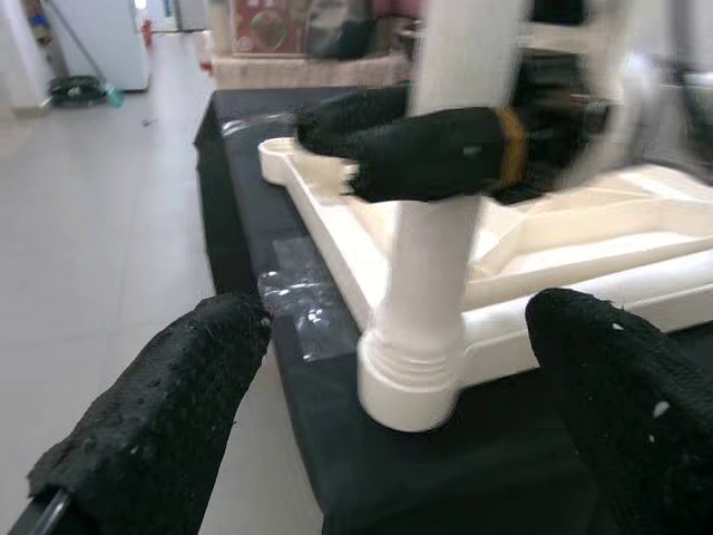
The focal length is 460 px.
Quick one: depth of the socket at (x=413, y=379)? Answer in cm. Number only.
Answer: 24.0
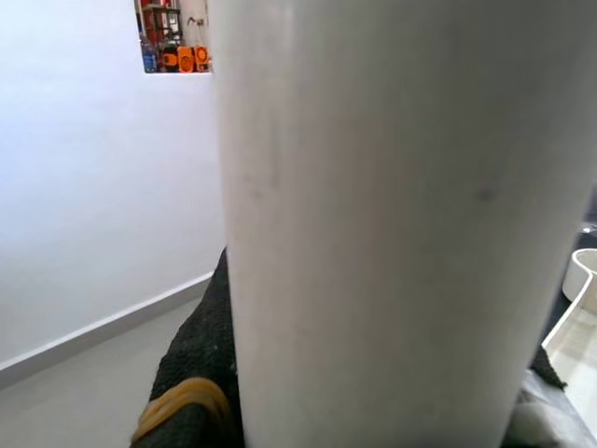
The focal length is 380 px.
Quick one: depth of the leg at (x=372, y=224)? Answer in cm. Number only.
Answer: 5.3
